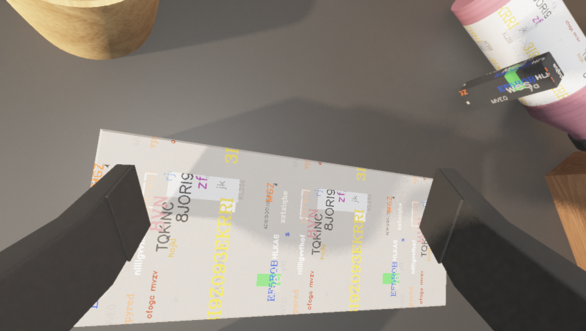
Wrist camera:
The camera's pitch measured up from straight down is 24 deg.
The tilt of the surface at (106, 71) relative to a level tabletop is 0 deg.
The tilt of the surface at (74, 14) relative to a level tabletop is 89 deg.
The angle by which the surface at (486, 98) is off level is 90 deg.
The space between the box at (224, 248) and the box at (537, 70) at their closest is 0.109 m.
